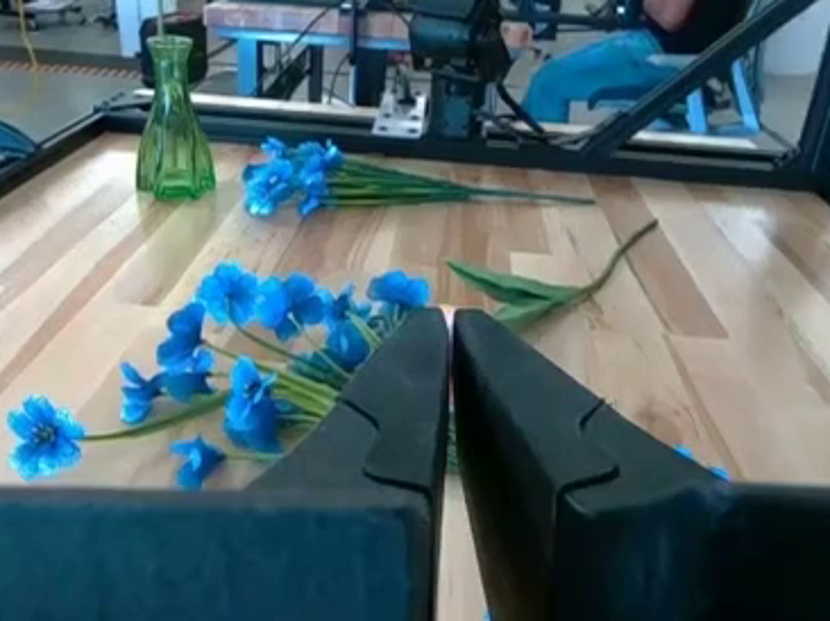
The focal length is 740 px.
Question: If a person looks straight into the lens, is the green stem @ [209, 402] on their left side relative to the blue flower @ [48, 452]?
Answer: yes

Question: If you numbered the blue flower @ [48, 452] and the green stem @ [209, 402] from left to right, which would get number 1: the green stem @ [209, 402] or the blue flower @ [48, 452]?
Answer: the blue flower

